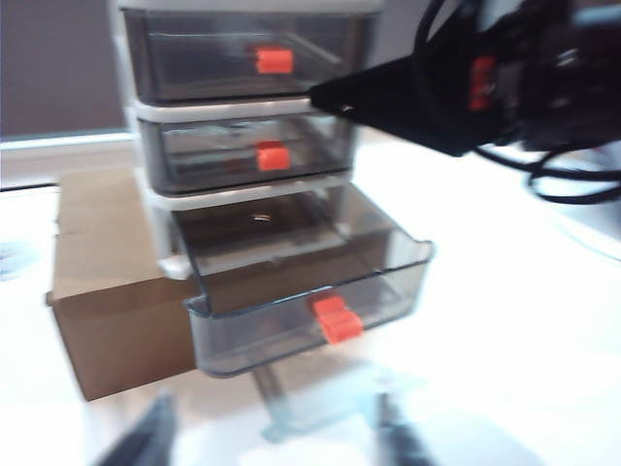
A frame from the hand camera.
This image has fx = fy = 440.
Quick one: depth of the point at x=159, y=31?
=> 20.6 cm
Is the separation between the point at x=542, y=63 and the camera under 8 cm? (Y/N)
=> N
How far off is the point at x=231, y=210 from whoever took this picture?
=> 28.6 cm
